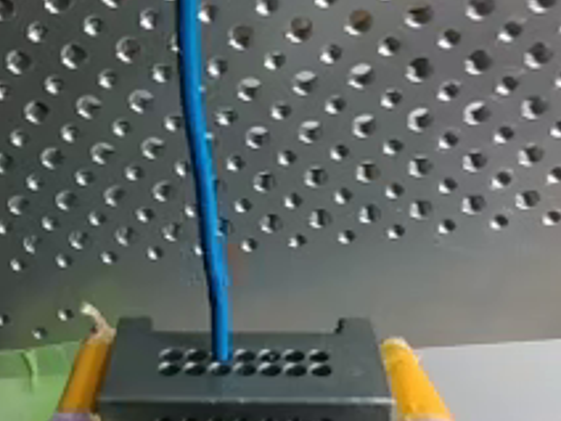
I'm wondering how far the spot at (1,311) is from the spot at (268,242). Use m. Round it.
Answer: 0.13 meters
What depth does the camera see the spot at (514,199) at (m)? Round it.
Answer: 0.32 meters
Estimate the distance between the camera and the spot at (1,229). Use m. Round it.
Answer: 0.33 meters
